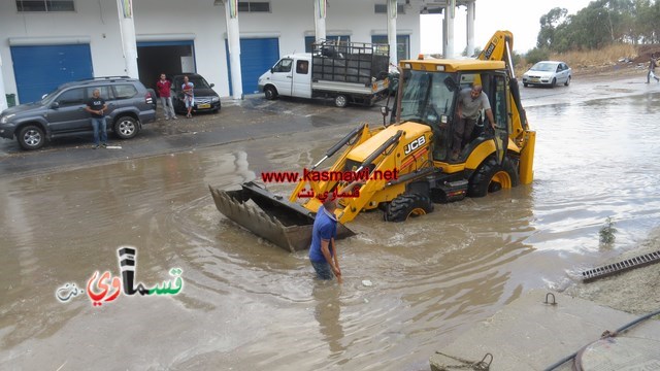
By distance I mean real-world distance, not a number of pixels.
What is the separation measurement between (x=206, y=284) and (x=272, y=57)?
20.3 metres

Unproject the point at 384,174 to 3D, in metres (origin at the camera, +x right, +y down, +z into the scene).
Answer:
(0.80, -0.16, 8.29)

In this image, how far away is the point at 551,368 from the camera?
3.68 m

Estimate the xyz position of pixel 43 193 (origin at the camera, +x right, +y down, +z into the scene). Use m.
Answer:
(-5.87, 0.16, 11.44)

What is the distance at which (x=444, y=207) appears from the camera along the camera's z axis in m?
9.41

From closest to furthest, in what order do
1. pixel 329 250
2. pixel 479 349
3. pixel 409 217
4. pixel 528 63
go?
pixel 479 349
pixel 329 250
pixel 409 217
pixel 528 63

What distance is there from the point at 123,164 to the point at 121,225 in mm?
5297

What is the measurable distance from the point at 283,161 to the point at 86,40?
1181 cm

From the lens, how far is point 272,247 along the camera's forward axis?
25.7 ft

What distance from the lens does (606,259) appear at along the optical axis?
24.2 ft

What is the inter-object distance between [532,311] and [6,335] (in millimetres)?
5181

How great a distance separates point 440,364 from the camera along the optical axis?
4004 mm

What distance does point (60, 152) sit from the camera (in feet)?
50.2

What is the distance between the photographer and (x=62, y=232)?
890 cm

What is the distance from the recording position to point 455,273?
7.07 meters

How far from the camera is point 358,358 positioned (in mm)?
5250

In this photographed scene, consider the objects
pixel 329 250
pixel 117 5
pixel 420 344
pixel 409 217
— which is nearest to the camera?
pixel 420 344

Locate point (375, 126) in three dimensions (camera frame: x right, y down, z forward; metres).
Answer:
(1.50, -1.94, 18.23)

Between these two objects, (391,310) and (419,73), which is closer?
(391,310)

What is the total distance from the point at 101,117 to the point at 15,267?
29.0 feet

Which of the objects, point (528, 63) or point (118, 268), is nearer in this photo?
point (118, 268)

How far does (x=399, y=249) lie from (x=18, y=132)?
12097 mm
